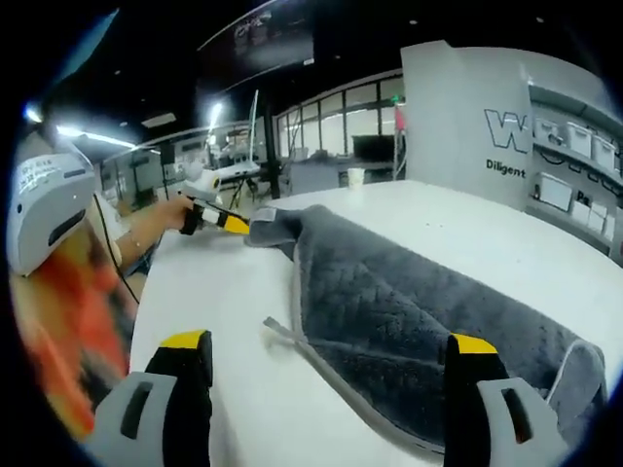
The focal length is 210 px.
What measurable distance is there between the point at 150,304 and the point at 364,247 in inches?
14.30

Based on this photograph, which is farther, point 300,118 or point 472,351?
point 300,118

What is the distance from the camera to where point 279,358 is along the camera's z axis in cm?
16.8

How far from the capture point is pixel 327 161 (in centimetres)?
246.1

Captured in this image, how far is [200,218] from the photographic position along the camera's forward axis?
0.37 m

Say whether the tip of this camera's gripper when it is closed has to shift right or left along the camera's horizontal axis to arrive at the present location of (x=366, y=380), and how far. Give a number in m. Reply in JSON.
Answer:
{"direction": "right", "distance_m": 0.025}

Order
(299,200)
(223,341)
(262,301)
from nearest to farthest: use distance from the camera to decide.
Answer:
(223,341)
(262,301)
(299,200)

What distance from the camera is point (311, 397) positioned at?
5.17 inches

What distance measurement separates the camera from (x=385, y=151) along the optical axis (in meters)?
3.01

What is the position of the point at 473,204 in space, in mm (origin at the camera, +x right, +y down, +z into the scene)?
(609, -152, 657)

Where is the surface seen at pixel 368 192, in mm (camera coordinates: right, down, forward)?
(186, -202, 798)

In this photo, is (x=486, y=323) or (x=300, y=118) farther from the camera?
(x=300, y=118)

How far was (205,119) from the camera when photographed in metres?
4.46

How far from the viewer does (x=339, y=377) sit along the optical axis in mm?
148

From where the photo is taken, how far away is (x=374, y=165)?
2.49m

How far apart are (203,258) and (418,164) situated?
2.81 m

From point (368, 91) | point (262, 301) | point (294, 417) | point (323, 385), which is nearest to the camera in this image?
point (294, 417)

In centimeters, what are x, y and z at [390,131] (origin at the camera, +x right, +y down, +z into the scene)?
(125.3, -202.5, 323.5)

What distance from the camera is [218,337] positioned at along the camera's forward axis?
0.19m

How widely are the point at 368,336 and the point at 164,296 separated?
294 millimetres

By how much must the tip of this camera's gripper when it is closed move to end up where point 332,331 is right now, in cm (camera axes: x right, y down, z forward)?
(-0.1, 3.2, 6.1)

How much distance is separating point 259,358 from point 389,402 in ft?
0.40

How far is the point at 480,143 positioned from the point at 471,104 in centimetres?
50.8

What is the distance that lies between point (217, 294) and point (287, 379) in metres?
0.17

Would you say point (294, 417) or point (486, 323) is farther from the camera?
point (486, 323)

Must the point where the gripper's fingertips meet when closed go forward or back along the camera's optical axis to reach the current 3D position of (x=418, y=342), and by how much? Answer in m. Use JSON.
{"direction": "forward", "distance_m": 0.027}

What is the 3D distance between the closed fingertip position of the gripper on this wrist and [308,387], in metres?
0.07
